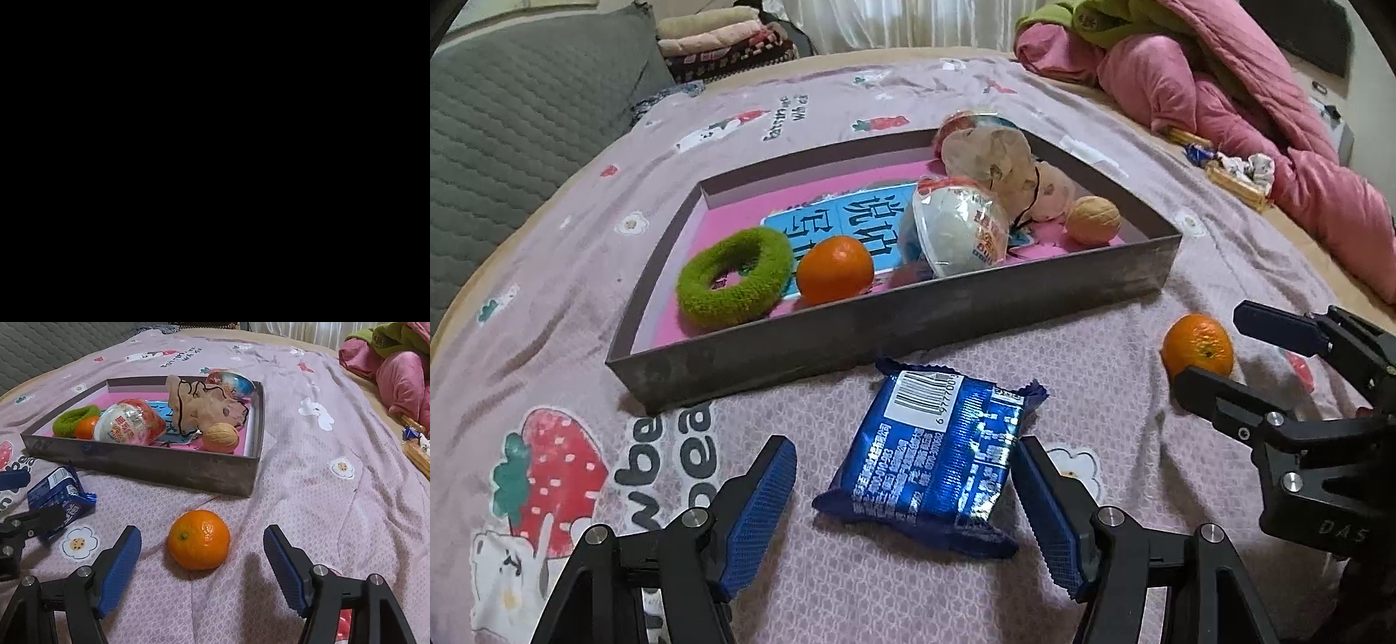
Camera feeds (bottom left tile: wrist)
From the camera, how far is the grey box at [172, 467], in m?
0.169 m or so.
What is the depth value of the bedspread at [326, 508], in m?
About 0.160 m.
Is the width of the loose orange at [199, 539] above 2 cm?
Yes
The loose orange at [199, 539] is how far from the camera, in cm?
Roughly 11.5 cm.
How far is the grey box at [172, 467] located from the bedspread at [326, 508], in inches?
approx 5.4 in
